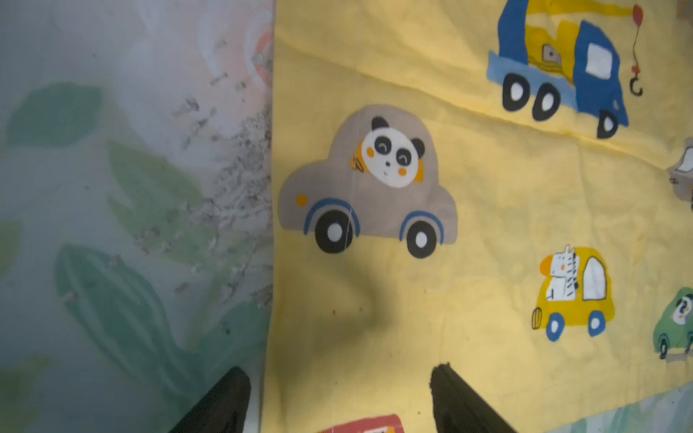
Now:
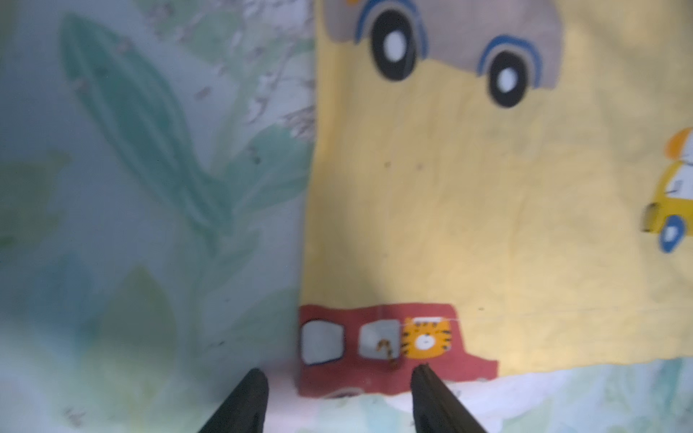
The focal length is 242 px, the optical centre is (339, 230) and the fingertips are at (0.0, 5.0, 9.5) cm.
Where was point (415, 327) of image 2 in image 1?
out of view
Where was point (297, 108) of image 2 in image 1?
[262, 286]
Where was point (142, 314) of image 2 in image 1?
out of view
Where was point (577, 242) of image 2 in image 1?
[487, 344]
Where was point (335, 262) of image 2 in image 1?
[293, 399]
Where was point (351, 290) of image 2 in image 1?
[307, 418]
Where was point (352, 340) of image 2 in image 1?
out of view
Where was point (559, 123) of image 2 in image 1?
[462, 264]
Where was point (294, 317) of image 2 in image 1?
out of view
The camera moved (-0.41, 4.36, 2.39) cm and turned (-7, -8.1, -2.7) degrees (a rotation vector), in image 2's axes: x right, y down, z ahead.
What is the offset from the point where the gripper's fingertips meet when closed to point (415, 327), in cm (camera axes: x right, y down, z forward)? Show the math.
In image 1: out of view, so can't triangulate
Depth by eye ≈ 9.9 cm
Right of the camera ≈ 3.1 cm
Down from the camera ≈ 3.7 cm
Offset = (right, down, depth) - fingertips = (3.1, 3.7, 9.9) - (0.0, 5.0, 9.5) = (3.1, -1.3, 0.4) cm
Between the fingers? maybe
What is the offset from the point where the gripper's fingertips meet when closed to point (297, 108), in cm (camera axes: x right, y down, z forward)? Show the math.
In image 1: (262, 286)
Lens distortion: small, but non-square pixels can throw off triangulation
Depth by eye ≈ 7.7 cm
Right of the camera ≈ -1.3 cm
Down from the camera ≈ -3.6 cm
Offset = (right, down, depth) - fingertips = (-1.3, -3.6, 7.7) - (0.0, 5.0, 9.5) = (-1.3, -8.6, -1.8) cm
Between the fingers? no
